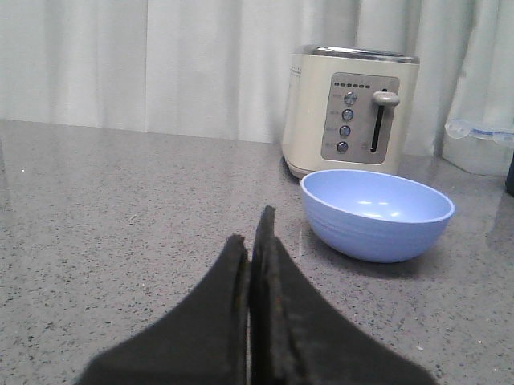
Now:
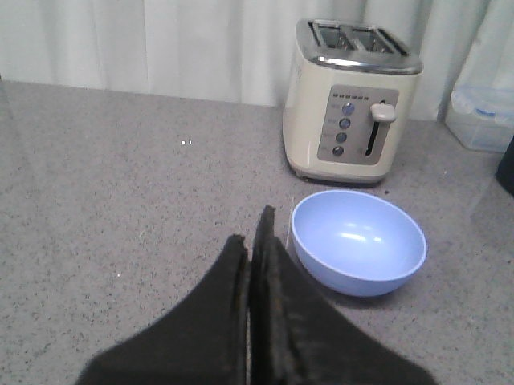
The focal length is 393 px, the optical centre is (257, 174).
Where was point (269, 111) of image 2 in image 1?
[266, 145]
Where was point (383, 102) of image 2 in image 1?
[385, 90]
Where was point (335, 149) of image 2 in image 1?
[339, 145]
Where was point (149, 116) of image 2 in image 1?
[145, 144]
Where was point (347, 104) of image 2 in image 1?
[349, 93]
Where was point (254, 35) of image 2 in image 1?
[251, 72]
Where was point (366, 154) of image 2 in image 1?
[372, 150]
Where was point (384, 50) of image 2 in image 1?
hidden
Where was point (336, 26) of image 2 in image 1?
hidden
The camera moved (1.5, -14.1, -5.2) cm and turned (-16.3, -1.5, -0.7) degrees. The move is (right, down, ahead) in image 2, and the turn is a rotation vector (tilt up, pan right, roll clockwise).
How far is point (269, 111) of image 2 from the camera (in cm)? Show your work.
Match in image 1: (266, 145)
Lens distortion: small
With the camera's turn undone = (266, 145) rotated by (16.3, 1.5, 0.7) degrees = (278, 27)
Shift in y = 27 - 111 = -84 px
Pixels from centre = 27 - 174 = -147 px
Depth = (focal length * move down - pixels from centre * move ahead) / shift = (393 * (-14.1) - (-147) * (-5.2)) / (-84) = (-5541.3 - 764.4) / (-84) = -6305.7 / (-84) = 75.1 cm
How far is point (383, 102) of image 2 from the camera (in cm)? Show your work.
Match in image 1: (385, 90)
Lens distortion: small
With the camera's turn undone = (385, 90) rotated by (16.3, 1.5, 0.7) degrees = (413, -38)
Shift in y = -38 - 102 = -140 px
Pixels from centre = -38 - 174 = -212 px
Depth = (focal length * move down - pixels from centre * move ahead) / shift = (393 * (-14.1) - (-212) * (-5.2)) / (-140) = (-5541.3 - 1102.4) / (-140) = -6643.7 / (-140) = 47.5 cm
